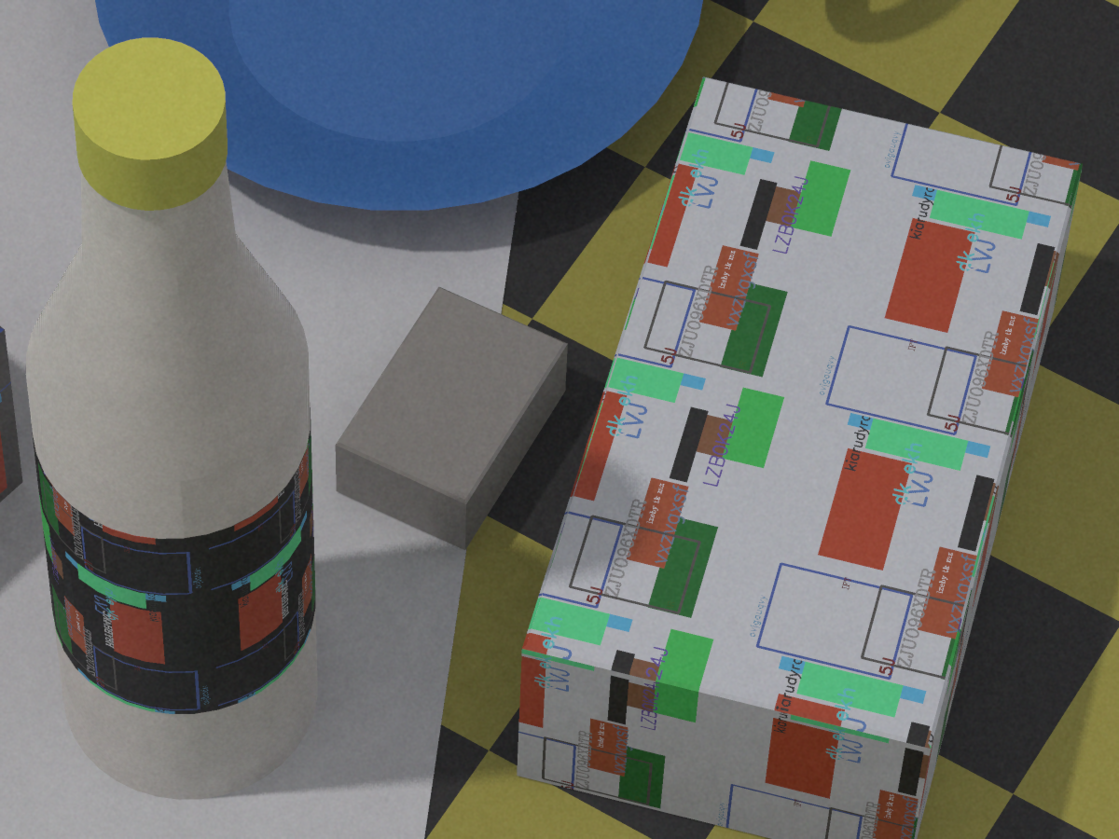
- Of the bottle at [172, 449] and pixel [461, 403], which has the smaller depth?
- the bottle at [172, 449]
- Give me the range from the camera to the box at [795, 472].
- 113.3 cm
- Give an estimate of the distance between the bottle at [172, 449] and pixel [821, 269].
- 20.0 cm
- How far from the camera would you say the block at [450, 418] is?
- 118.3 cm
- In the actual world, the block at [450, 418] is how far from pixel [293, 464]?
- 12.8 cm
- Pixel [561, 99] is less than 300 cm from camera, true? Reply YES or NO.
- YES
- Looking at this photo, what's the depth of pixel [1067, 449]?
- 120.9 cm
